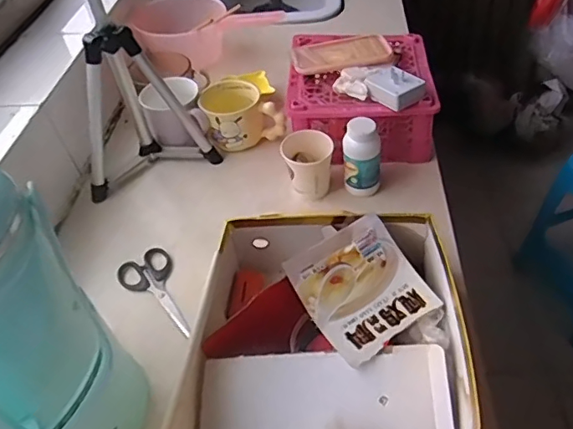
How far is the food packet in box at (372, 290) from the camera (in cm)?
53.7
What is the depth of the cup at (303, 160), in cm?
73.5
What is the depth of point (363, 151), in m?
0.70
